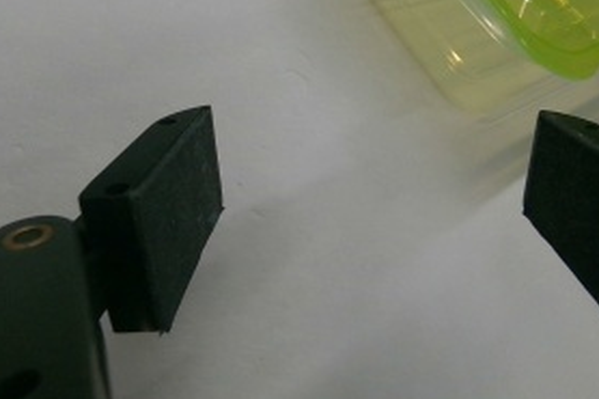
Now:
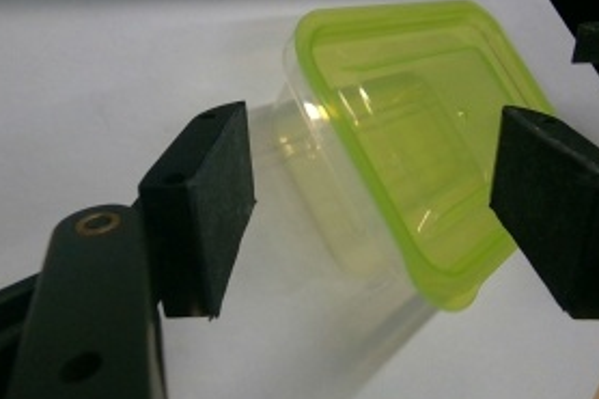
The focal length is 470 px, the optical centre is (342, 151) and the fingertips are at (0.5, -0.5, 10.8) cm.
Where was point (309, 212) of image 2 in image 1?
[412, 54]
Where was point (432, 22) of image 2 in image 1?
out of view
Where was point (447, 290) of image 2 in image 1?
[569, 65]
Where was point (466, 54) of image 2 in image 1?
out of view
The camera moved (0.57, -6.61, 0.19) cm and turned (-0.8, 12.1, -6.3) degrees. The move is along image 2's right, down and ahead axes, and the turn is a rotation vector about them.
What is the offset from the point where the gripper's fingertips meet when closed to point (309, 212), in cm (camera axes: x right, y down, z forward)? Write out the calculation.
Match in image 1: (412, 54)
Lens distortion: small
Without the rotation = (412, 54) rotated by (0.8, -12.1, 6.3) degrees = (323, 51)
Disparity in y = 51 − 212 = -161 px
Pixels from centre = 51 − 151 = -100 px
Depth = (focal length × move down − pixels from centre × move ahead) ÷ disparity = (470 × (-6.61) − (-100) × 0.19) ÷ (-161) = (-3106.7 − (-19)) ÷ (-161) = -3087.7 ÷ (-161) = 19.2 cm
Right of the camera = (x − centre x) × depth ÷ focal length = (309 − 342) × 19.2 ÷ 470 = -1.3 cm
Down from the camera = (y − centre y) × depth ÷ focal length = (212 − 151) × 19.2 ÷ 470 = 2.5 cm
From the fingertips = (right, down, depth) − fingertips = (-1.3, 2.5, 19.2) − (0.5, -0.5, 10.8) = (-1.8, 3.0, 8.4) cm
Is that point where the fingertips would close? no
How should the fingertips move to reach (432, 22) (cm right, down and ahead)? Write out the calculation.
Match in image 1: out of view, so can't triangulate
Depth ≈ 22.7 cm
Right of the camera = (x − centre x) × depth ÷ focal length = (432 − 342) × 22.7 ÷ 470 = 4.3 cm
Down from the camera = (y − centre y) × depth ÷ focal length = (22 − 151) × 22.7 ÷ 470 = -6.2 cm
From the fingertips = (right, down, depth) − fingertips = (4.3, -6.2, 22.7) − (0.5, -0.5, 10.8) = (3.8, -5.7, 11.9) cm
Is that point where the fingertips would close? no
